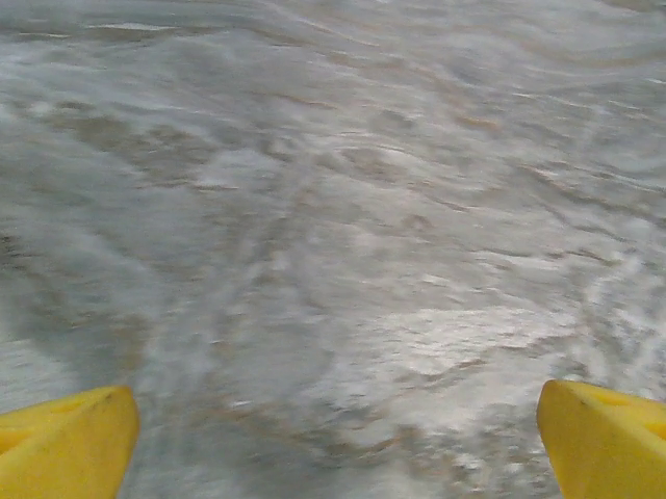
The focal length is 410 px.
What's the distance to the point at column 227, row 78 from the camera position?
Depth: 29.2 centimeters.
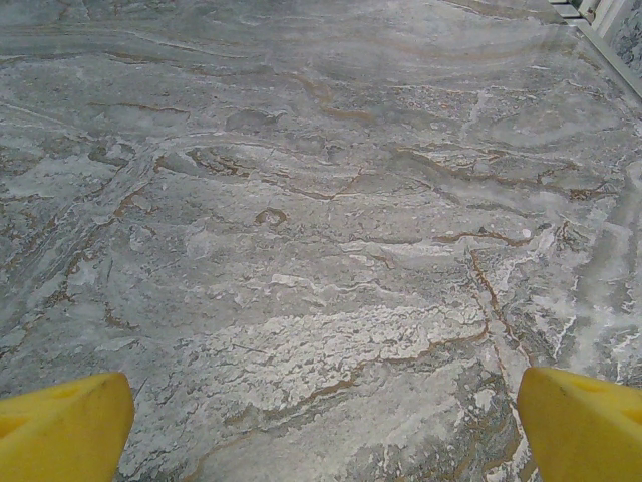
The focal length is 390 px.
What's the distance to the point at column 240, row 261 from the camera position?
Depth: 17.7 centimeters.
